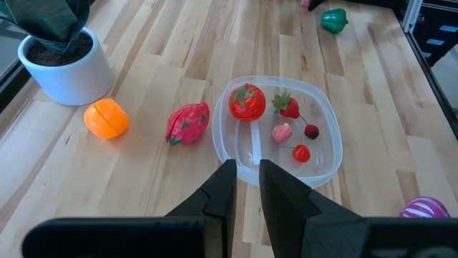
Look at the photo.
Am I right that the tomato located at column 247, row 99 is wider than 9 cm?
No

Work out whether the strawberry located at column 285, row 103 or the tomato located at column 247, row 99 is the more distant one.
The strawberry

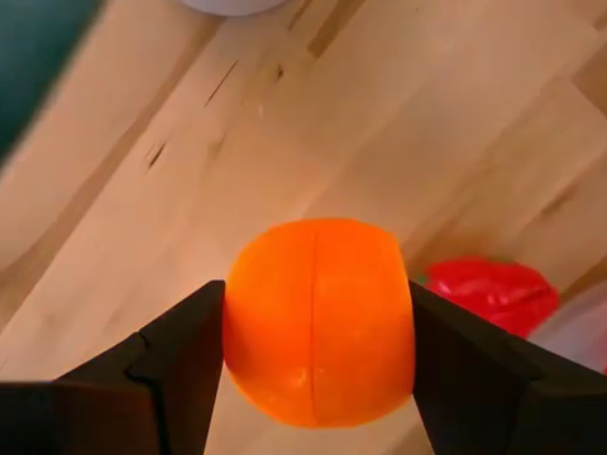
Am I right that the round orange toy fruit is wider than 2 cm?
Yes

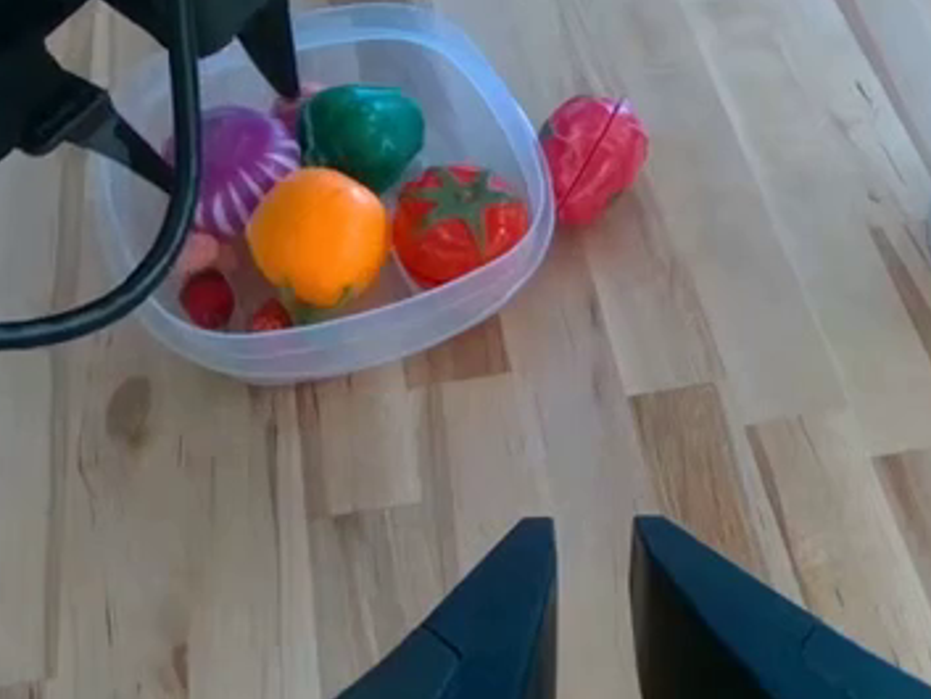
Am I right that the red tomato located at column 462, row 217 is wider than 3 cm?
Yes

